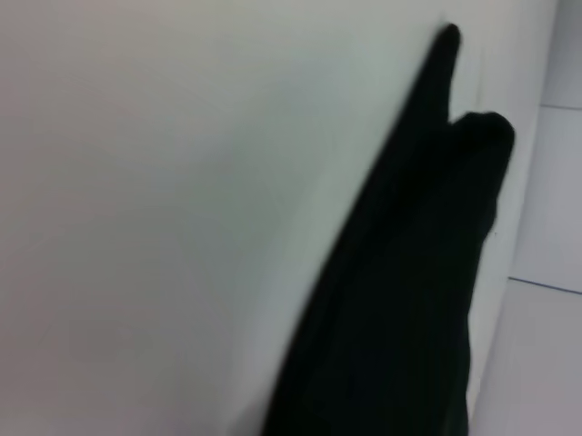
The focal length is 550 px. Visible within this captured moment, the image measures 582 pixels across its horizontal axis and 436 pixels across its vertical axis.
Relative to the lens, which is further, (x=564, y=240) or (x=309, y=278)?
(x=564, y=240)

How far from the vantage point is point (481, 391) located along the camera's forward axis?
1012 millimetres

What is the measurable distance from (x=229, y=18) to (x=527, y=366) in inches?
42.35

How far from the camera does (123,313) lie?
0.096 m

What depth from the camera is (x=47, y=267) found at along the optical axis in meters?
0.079

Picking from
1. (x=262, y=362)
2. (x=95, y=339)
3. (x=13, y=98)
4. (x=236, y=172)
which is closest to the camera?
(x=13, y=98)

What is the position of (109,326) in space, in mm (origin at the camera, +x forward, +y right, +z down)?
(93, -29, 18)

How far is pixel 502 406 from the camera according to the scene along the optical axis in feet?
3.231

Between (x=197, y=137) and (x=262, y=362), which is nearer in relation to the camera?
(x=197, y=137)

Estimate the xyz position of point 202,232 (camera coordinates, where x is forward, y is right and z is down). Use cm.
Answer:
(11.2, -1.7, 0.2)

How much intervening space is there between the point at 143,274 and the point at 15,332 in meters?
0.026

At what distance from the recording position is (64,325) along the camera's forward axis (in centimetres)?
8.4

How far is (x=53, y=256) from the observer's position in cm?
8.0

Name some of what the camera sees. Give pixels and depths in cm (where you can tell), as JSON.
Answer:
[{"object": "counter", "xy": [164, 199], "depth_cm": 9.9}, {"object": "shirt", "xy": [409, 299]}]

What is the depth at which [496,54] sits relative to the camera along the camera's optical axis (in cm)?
41.5

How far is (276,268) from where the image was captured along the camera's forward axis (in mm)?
147

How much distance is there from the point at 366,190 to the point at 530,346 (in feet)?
3.258

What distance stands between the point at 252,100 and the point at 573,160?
40.71 inches
